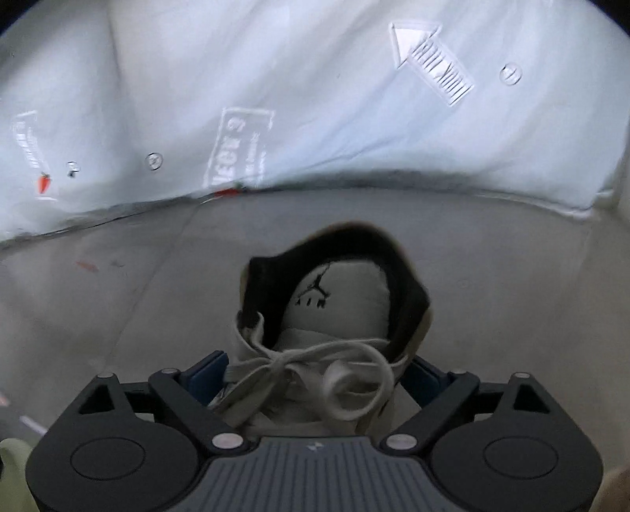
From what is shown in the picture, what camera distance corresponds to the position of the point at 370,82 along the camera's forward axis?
29.2 cm

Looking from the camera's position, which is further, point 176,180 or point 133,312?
point 176,180

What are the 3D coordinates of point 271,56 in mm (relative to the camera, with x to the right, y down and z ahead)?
(-55, -286, 271)

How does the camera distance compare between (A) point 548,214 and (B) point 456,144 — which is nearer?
(A) point 548,214

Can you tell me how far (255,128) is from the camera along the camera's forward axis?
0.345 metres

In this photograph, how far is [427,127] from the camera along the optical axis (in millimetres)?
338

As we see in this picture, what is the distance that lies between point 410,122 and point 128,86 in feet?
1.369

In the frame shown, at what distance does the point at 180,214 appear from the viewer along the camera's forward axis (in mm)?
298

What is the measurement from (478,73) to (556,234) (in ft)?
0.762

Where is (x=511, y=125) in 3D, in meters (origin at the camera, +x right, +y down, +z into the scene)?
(0.285, -0.241, 0.306)

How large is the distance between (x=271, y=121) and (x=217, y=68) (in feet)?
0.364

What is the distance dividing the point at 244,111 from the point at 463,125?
30.1 cm

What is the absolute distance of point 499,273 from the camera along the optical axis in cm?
19.8

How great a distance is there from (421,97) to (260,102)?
20.9 centimetres

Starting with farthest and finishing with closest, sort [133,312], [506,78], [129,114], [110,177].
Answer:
1. [110,177]
2. [129,114]
3. [506,78]
4. [133,312]

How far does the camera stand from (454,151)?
34.3 cm

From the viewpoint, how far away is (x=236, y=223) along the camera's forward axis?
10.61 inches

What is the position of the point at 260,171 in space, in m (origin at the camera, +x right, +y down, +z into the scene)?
(-0.067, -0.144, 0.331)

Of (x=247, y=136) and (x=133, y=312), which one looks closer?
(x=133, y=312)

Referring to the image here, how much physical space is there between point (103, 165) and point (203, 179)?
0.841 ft

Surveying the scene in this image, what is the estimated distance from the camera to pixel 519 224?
24.2cm

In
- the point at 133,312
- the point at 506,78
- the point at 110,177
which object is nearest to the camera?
the point at 133,312

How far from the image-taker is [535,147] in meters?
0.316
